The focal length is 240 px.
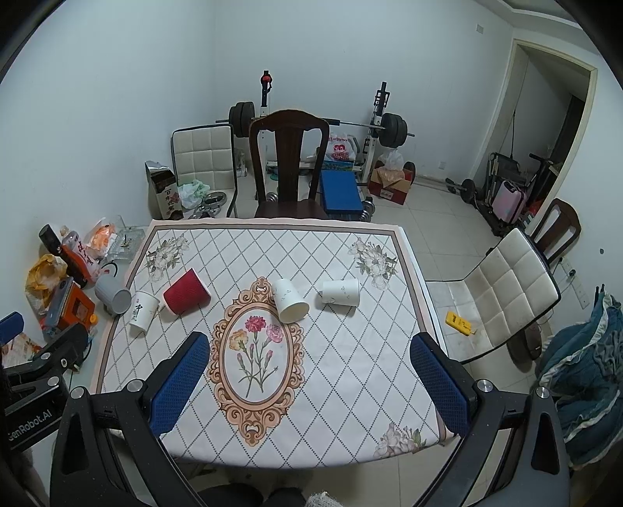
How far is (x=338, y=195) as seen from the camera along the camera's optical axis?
72.04 inches

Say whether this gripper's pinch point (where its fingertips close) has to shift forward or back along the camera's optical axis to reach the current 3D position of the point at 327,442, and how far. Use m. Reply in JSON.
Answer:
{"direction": "forward", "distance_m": 0.264}

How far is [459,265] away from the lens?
5.914 feet

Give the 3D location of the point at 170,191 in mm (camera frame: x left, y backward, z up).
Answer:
(732, -1070, 383)

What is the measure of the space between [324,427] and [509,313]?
929 millimetres

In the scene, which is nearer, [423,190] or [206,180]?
[206,180]

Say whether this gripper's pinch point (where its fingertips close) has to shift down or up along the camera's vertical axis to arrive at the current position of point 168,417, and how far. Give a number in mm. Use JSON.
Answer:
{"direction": "down", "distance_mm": 19}

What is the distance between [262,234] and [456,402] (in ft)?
2.415

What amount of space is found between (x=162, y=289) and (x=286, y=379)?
16.61 inches

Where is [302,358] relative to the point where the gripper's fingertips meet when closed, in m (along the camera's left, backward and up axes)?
(0.018, -0.385, -0.175)

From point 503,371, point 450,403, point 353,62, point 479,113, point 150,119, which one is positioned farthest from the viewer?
point 479,113

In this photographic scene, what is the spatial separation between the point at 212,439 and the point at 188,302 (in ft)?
1.074

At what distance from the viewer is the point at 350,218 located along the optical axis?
1842mm

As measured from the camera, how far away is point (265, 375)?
0.481m

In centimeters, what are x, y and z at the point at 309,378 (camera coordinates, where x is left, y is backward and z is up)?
(0.0, -48.5, -24.9)

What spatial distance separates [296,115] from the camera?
1.083 metres

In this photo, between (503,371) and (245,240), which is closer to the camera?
(245,240)

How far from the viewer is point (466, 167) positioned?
8.010 feet

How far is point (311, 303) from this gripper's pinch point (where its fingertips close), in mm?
484

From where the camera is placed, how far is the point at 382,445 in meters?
0.388

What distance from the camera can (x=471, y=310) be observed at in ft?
3.197

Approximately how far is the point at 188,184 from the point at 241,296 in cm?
102.0

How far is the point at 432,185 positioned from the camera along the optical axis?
8.652 feet

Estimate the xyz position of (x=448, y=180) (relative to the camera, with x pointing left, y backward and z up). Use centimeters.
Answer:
(-178.7, -259.4, 108.6)

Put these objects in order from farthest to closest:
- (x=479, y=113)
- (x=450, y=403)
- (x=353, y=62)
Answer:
(x=479, y=113), (x=353, y=62), (x=450, y=403)

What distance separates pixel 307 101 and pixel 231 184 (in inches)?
48.14

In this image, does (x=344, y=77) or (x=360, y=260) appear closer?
(x=360, y=260)
